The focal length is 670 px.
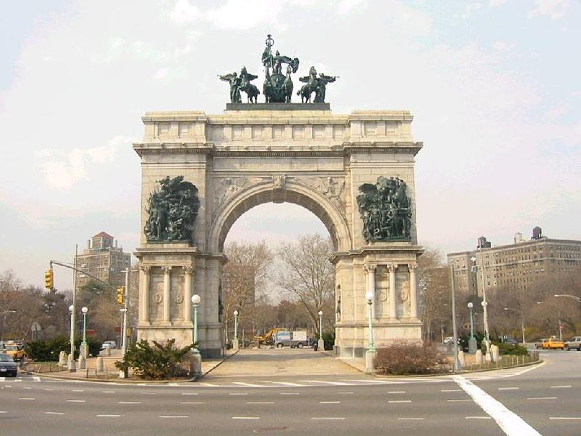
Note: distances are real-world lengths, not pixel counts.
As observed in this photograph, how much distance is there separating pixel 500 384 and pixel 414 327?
1500 cm

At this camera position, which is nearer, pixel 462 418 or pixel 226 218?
pixel 462 418

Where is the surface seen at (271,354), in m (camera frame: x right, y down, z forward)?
(-1.43, 10.24, 50.16)

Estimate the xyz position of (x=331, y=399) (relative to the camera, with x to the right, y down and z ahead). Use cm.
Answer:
(115, 507, 1872)

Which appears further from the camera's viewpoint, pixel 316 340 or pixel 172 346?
pixel 316 340

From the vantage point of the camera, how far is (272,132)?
41188 mm

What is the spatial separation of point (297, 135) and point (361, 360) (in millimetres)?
14098

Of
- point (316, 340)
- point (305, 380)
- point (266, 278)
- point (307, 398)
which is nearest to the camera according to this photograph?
point (307, 398)

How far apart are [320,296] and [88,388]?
4724 cm

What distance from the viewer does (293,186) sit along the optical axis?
40.5 meters

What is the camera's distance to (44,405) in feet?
59.3

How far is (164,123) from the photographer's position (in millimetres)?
40594

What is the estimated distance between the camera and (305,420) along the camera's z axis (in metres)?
14.5

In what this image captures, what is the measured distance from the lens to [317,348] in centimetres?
5562

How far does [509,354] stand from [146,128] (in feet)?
82.6

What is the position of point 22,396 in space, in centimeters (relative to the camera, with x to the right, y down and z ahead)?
(-821, 547, 2052)

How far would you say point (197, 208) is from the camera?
1550 inches

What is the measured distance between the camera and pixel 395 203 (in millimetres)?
38562

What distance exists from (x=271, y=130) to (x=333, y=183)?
198 inches

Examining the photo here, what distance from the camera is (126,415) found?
15.6 meters

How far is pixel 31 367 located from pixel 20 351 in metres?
12.2

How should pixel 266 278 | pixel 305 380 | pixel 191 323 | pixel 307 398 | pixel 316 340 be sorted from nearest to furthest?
pixel 307 398, pixel 305 380, pixel 191 323, pixel 316 340, pixel 266 278
